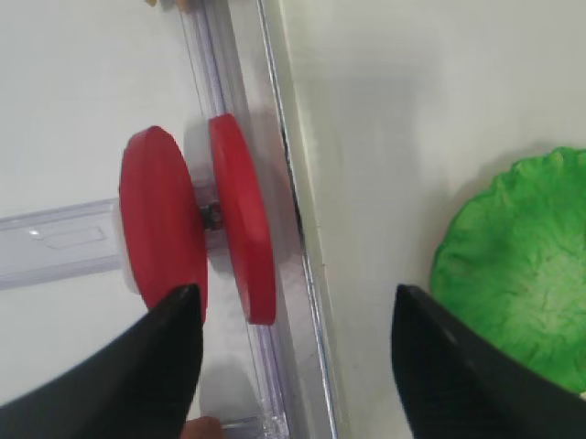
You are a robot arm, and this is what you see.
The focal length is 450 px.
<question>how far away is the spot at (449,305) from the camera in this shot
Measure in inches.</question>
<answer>8.3 inches</answer>
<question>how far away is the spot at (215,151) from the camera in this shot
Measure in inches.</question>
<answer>6.4 inches</answer>
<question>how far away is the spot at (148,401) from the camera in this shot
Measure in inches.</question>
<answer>3.3 inches</answer>
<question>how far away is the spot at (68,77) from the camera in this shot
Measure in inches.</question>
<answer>8.3 inches</answer>
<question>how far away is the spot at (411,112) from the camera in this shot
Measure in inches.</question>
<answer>8.6 inches</answer>
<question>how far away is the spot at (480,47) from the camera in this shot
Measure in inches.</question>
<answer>8.4 inches</answer>
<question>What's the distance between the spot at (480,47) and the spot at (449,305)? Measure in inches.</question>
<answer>4.8 inches</answer>
